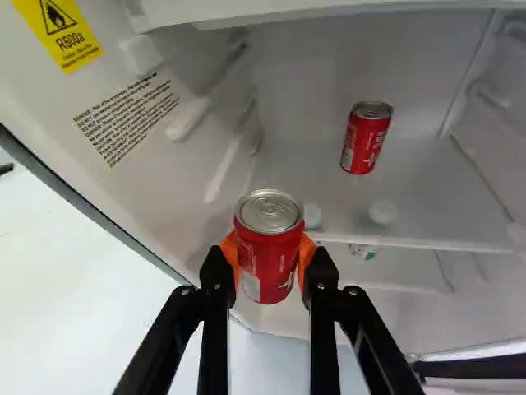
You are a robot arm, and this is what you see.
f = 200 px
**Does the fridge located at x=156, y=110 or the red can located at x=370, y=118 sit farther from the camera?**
The red can

